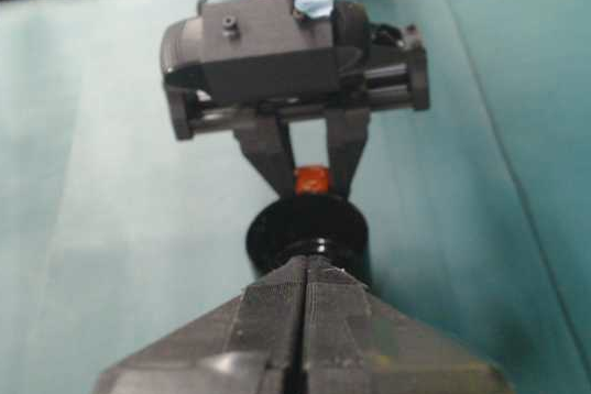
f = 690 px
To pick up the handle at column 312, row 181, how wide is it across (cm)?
2.2cm

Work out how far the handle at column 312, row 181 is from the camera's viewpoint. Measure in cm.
42.5cm

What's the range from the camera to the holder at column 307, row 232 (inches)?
17.1in

